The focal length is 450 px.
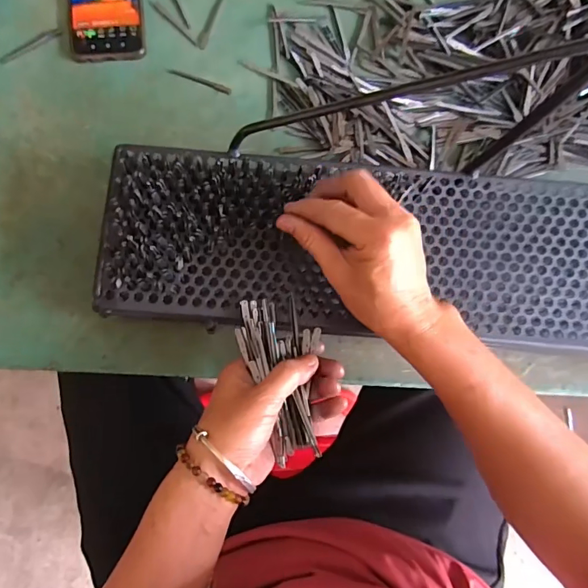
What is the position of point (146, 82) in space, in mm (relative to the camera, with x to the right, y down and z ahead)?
(-154, -220, 456)

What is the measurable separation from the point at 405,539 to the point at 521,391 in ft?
0.550

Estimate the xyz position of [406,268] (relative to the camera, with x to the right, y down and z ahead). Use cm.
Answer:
(7.2, -1.6, 31.4)

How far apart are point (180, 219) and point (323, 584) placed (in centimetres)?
28.5

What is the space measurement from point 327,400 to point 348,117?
0.946 ft

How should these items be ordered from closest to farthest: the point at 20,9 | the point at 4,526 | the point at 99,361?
the point at 99,361 → the point at 20,9 → the point at 4,526

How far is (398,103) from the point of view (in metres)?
0.479

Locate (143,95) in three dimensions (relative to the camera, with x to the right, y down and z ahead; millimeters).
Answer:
(-157, -205, 454)

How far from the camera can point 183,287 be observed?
1.164 feet

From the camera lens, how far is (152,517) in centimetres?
28.4

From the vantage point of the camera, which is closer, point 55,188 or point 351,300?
point 351,300

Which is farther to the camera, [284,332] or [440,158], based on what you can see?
[440,158]

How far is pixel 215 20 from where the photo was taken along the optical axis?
477 mm

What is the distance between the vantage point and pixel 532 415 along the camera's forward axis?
0.321 metres

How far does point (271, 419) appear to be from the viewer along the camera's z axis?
12.10 inches

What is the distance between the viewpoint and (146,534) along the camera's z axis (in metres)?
0.282

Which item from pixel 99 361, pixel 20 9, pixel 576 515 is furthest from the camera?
pixel 20 9

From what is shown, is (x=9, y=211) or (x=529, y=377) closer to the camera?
(x=9, y=211)

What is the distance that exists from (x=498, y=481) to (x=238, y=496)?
0.179 m

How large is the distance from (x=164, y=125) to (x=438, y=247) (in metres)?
0.291

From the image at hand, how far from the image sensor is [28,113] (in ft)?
1.418

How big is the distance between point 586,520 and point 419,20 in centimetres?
47.1

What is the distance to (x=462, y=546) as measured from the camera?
44.3 cm
